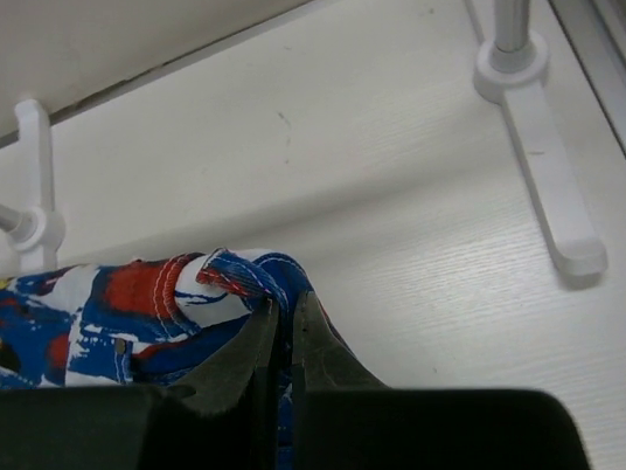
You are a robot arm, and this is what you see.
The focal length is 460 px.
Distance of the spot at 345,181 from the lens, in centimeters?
Approximately 42.2 centimeters.

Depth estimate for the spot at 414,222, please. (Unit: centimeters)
Approximately 38.9 centimeters.

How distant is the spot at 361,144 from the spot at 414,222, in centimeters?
Approximately 9.3 centimeters.

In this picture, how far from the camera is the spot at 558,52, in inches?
Approximately 15.4 inches.

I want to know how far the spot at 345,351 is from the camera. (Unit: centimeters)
Approximately 9.4 centimeters.

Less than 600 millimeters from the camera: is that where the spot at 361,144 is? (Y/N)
Y.

